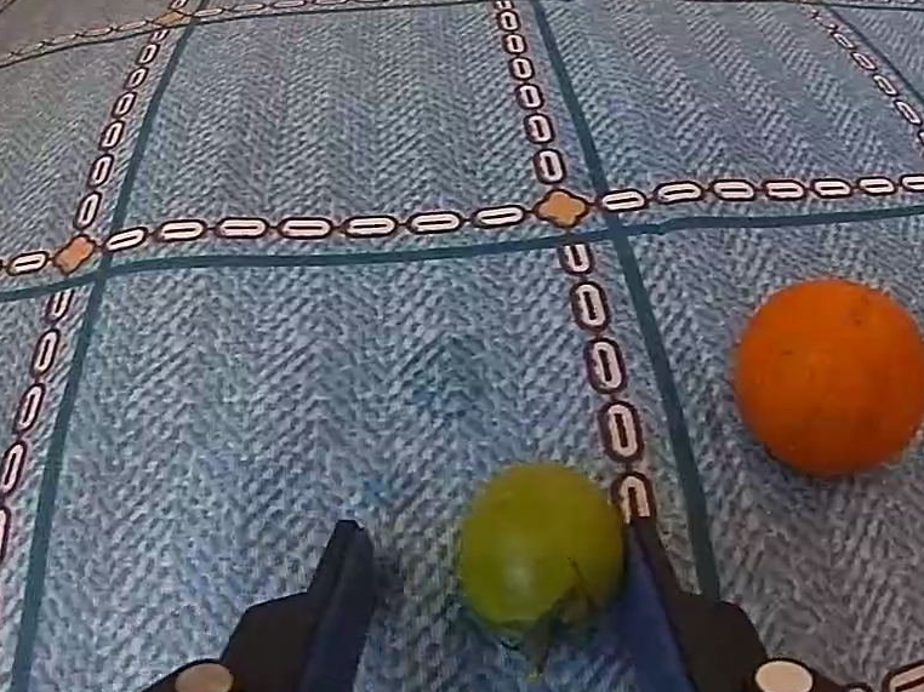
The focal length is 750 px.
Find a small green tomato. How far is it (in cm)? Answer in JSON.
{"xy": [541, 544], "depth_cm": 11.0}
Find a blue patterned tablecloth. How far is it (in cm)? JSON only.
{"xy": [308, 399], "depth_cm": 14.7}
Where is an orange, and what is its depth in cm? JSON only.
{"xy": [836, 375], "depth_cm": 12.2}
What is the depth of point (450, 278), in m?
0.170
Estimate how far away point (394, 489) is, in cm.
13.7
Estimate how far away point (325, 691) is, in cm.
8.4
